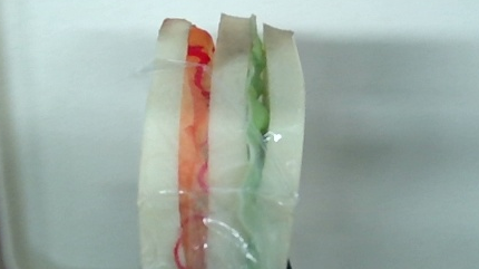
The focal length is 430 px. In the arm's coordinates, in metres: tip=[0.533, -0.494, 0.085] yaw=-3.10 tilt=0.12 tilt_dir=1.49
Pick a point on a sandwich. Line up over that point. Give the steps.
Sandwich: pixel (220, 210)
Where the gripper would land: (235, 169)
Gap right in the picture ≈ 0.005 m (measured in the arm's xy plane; from this camera angle, the point appears left of the landing spot)
Gap up in the picture ≈ 0.044 m (measured in the arm's xy plane; from this camera angle, the point appears below the landing spot)
Picture right, in the arm's axes = (cos(yaw), sin(yaw)) = (cos(-3.10), sin(-3.10)) = (-0.999, -0.042)
Picture up, in the arm's axes = (-sin(yaw), cos(yaw)) = (0.042, -0.999)
Move = gap right · picture right + gap up · picture up = 0.005 · (-0.999, -0.042) + 0.044 · (0.042, -0.999) = (-0.003, -0.044) m
Target = tip + move = (0.533, -0.494) + (-0.003, -0.044) = (0.530, -0.538) m
Distance to move = √((-0.003)² + (-0.044)²) = 0.044 m
Lined up before the move (within 0.02 m)? 0.044 ≥ 0.02, so no
